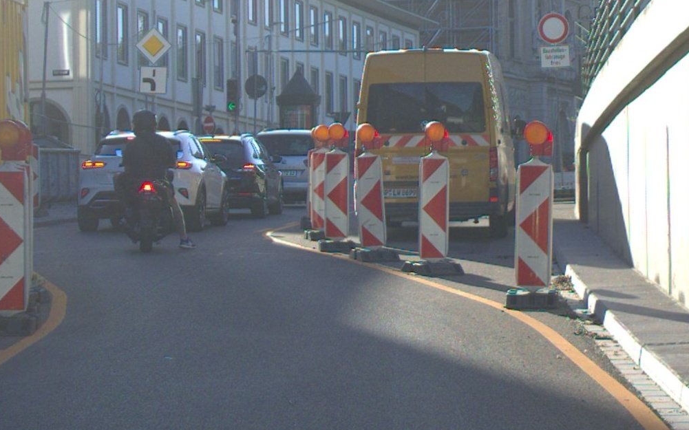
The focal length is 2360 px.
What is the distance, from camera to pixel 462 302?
20.3 meters

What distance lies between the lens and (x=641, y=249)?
23957 millimetres

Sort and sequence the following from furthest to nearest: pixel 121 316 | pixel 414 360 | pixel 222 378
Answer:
1. pixel 121 316
2. pixel 414 360
3. pixel 222 378

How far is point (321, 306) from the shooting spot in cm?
1980

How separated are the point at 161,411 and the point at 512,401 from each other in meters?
1.99

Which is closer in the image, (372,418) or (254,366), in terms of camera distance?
(372,418)

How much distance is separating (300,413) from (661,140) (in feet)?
31.2

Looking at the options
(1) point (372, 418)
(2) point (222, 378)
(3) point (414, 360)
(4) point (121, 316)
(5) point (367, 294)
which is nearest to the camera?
(1) point (372, 418)

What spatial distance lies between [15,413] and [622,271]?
10760 millimetres

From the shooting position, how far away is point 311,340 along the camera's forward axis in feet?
55.3

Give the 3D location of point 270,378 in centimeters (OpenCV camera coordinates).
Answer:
(-45, 98, 1428)

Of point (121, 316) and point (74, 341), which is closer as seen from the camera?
point (74, 341)

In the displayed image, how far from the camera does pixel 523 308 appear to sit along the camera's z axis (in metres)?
19.7

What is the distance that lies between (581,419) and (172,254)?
1565 centimetres

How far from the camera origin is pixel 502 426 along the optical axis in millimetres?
12099

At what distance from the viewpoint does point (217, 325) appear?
1787 cm

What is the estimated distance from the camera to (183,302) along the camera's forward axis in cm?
2005

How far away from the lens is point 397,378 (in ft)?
47.2

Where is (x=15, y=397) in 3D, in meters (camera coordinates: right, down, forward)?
(-1.84, 1.01, 13.19)

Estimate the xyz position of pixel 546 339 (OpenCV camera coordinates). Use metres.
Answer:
(1.46, 0.89, 17.00)

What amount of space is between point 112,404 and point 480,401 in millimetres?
2044

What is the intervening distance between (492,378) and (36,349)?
336cm

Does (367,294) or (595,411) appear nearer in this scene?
(595,411)
